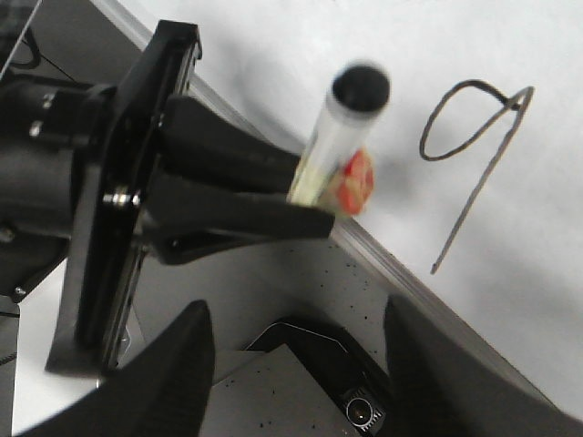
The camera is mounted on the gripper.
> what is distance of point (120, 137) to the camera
164 millimetres
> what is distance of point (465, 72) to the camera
176 millimetres
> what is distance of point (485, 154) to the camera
181 millimetres
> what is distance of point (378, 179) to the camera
225 millimetres
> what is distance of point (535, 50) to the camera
156 millimetres
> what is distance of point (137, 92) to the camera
177 millimetres
